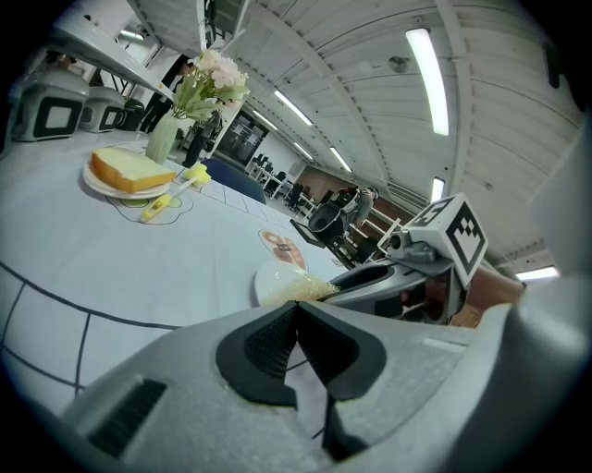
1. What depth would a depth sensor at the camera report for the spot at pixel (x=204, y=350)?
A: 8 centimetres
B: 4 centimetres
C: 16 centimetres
B
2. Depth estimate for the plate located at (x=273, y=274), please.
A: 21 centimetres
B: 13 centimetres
A
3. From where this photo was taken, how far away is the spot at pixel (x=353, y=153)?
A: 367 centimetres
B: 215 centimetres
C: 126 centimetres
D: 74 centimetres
A
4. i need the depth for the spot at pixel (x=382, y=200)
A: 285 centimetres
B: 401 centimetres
B
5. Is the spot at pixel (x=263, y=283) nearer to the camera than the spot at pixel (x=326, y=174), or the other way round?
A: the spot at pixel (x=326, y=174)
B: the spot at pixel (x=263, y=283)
B
